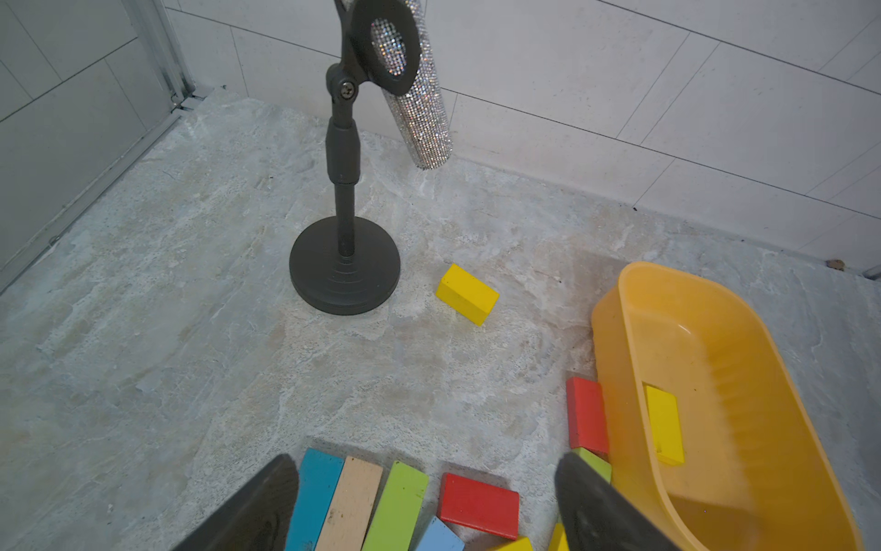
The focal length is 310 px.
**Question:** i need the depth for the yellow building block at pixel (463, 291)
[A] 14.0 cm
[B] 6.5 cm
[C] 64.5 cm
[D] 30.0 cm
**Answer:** [D]

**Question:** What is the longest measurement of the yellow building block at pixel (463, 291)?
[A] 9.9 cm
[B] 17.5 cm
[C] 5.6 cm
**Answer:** [C]

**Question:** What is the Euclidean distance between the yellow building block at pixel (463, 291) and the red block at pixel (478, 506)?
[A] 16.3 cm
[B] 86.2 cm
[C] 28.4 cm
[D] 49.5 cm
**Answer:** [A]

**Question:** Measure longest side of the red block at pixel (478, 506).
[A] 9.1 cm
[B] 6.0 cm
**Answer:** [B]

